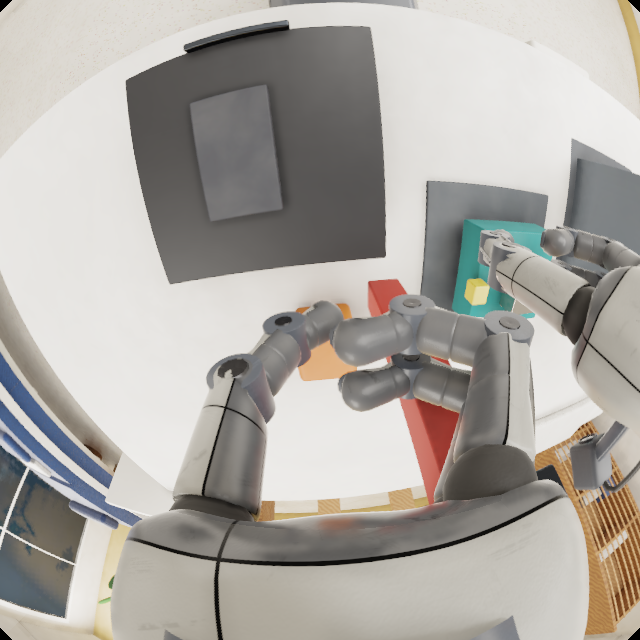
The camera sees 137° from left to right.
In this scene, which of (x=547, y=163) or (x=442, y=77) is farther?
(x=547, y=163)

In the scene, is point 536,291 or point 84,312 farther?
point 84,312

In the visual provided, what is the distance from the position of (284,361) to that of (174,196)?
0.177m

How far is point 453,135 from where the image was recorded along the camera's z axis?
0.221 m

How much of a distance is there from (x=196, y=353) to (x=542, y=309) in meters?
0.408

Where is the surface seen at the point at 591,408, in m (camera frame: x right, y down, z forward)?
(0.980, 0.320, 0.569)

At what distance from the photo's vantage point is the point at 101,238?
0.263 meters

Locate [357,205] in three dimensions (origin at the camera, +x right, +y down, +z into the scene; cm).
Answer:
(2.9, -8.9, 19.4)

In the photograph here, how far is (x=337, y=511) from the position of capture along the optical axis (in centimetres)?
212.8

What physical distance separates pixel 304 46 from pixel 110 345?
1.606 ft

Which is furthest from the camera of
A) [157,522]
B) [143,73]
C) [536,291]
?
[143,73]

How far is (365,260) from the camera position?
306mm

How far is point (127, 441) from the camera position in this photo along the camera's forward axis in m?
0.548

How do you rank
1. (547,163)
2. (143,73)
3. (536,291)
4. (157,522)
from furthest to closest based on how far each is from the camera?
(547,163) > (143,73) > (536,291) > (157,522)

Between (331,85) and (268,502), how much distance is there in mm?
3235

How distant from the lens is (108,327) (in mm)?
342

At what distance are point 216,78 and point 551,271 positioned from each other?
23.4 centimetres

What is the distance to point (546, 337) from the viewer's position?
0.395m

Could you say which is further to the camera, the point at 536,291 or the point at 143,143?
the point at 143,143

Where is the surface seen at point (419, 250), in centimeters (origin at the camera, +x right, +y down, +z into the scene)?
(12.0, -8.4, 30.0)

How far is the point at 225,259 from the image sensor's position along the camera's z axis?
0.213 m

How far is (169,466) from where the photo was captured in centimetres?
61.6

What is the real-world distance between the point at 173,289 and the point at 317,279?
190mm
